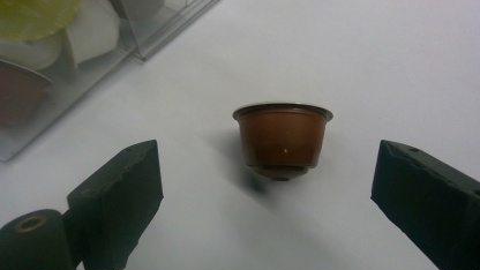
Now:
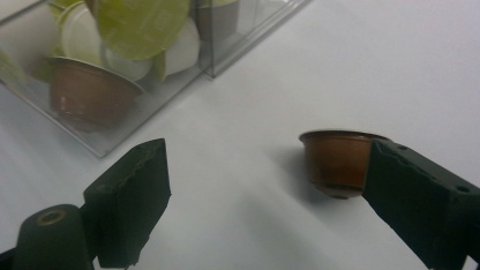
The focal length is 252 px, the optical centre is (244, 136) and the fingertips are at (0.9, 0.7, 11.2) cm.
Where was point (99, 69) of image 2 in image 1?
out of view
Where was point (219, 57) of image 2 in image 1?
[150, 36]
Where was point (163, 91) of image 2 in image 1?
[85, 80]
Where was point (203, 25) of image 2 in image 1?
[120, 1]
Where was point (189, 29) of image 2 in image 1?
[99, 4]
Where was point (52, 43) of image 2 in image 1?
out of view
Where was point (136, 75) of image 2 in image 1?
[40, 62]
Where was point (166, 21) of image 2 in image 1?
out of view
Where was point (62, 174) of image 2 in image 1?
out of view
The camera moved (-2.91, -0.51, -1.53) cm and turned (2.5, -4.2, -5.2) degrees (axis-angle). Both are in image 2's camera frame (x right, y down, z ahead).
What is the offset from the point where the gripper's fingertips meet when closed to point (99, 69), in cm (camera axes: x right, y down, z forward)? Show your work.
Same point in image 1: out of view, so can't triangulate
Depth: about 13.3 cm
Right of the camera = (x - centre x) * depth / focal length = (99 - 244) * 13.3 / 252 = -7.7 cm
Down from the camera = (y - centre y) * depth / focal length = (69 - 136) * 13.3 / 252 = -3.5 cm
Offset = (right, down, depth) - fingertips = (-7.7, -3.5, 13.3) - (0.9, 0.7, 11.2) = (-8.6, -4.2, 2.1) cm
If I closed now, would that point be between the fingertips? no
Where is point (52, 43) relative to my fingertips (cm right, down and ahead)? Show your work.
Same point in image 1: out of view, so can't triangulate
Depth: about 13.3 cm
Right of the camera = (x - centre x) * depth / focal length = (52 - 244) * 13.3 / 252 = -10.1 cm
Down from the camera = (y - centre y) * depth / focal length = (43 - 136) * 13.3 / 252 = -4.9 cm
Offset = (right, down, depth) - fingertips = (-10.1, -4.9, 13.3) - (0.9, 0.7, 11.2) = (-11.0, -5.6, 2.1) cm
If I closed now, would that point be between the fingertips? no
